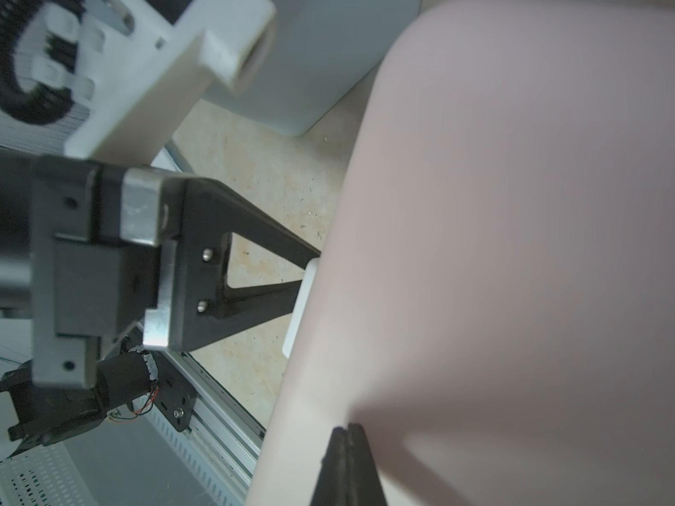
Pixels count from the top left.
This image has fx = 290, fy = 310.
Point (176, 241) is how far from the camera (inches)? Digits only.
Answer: 4.5
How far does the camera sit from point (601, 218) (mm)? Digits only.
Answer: 66
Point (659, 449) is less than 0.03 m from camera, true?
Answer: no
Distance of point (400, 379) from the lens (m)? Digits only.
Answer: 0.085
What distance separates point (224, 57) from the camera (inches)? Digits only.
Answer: 4.4
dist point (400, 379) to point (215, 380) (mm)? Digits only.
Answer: 366
